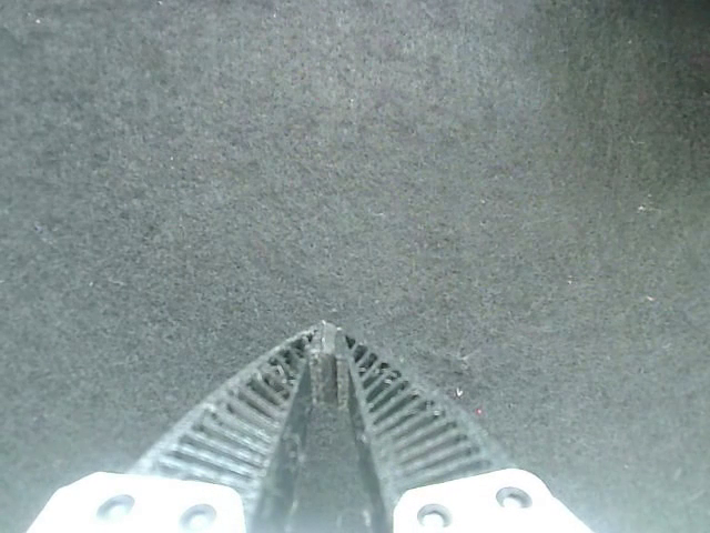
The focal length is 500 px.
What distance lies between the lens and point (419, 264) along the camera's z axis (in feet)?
0.49

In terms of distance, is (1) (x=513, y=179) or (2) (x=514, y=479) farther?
(1) (x=513, y=179)

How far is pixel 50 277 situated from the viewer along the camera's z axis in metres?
0.15

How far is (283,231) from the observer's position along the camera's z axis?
152 mm

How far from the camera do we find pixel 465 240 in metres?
0.15

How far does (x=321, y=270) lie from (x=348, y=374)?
0.148 feet

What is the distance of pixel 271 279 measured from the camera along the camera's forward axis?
0.15m

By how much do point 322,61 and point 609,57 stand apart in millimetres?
90

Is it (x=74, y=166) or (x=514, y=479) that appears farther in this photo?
(x=74, y=166)

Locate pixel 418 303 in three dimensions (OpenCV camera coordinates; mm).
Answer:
(20, 13, 147)

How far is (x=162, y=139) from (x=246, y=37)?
1.67 inches

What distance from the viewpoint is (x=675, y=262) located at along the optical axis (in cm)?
14.7

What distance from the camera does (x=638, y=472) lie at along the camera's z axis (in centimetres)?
13.8

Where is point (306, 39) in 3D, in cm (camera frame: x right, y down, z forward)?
(-1.4, -7.0, 16.1)

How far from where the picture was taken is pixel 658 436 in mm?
140

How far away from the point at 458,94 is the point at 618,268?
0.07 metres

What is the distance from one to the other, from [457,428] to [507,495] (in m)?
0.02

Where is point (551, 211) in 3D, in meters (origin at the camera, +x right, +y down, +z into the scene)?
(0.060, -0.014, 0.150)

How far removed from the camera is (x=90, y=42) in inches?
6.45

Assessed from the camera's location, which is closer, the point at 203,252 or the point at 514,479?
the point at 514,479

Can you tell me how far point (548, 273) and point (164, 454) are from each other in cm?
11.2
